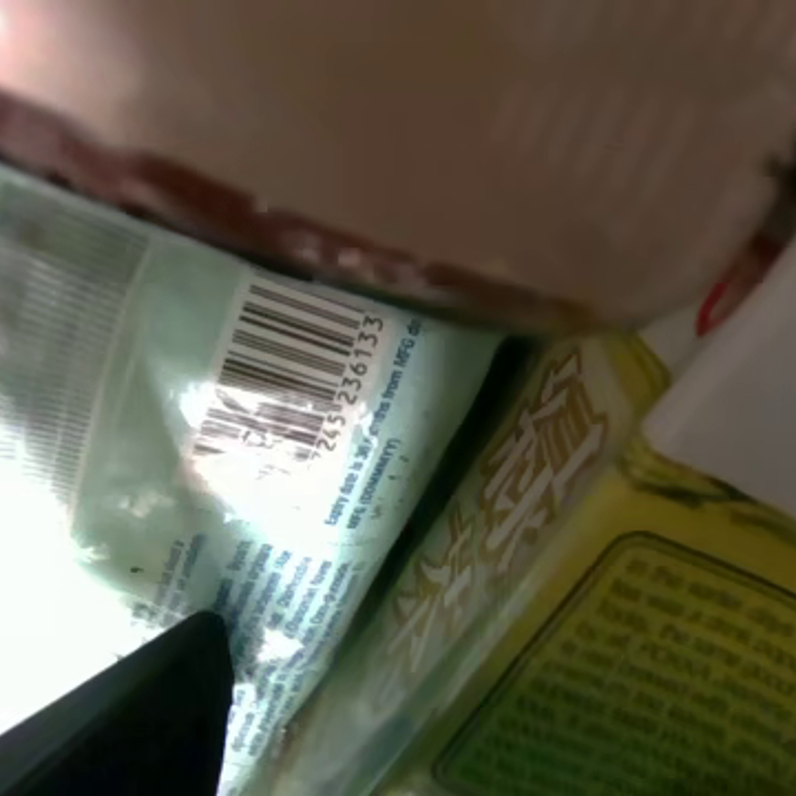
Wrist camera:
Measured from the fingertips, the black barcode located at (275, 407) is 2 inches away.
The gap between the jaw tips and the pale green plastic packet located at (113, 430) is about 2 inches.
